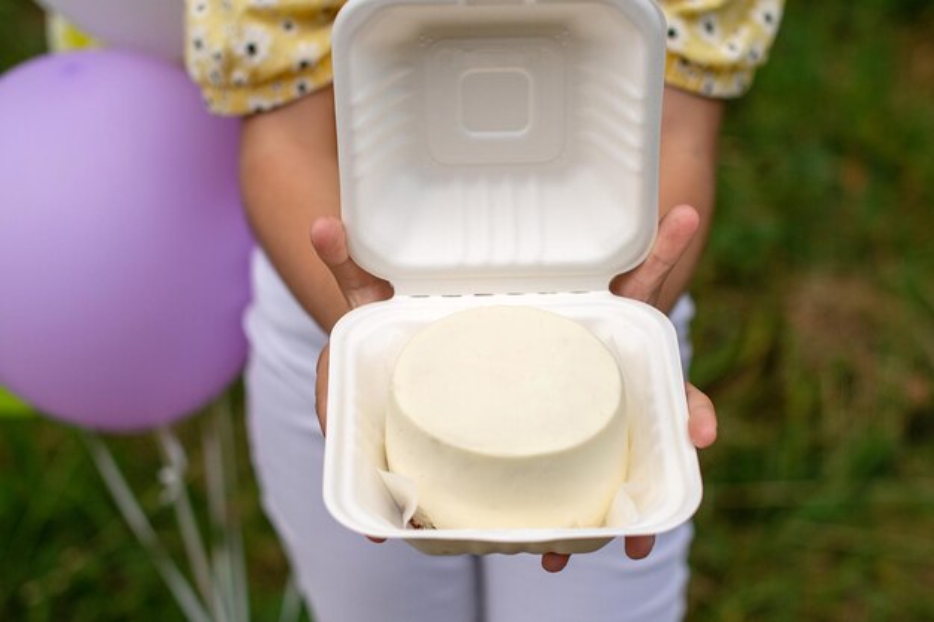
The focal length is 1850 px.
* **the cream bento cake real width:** 10.0 cm.
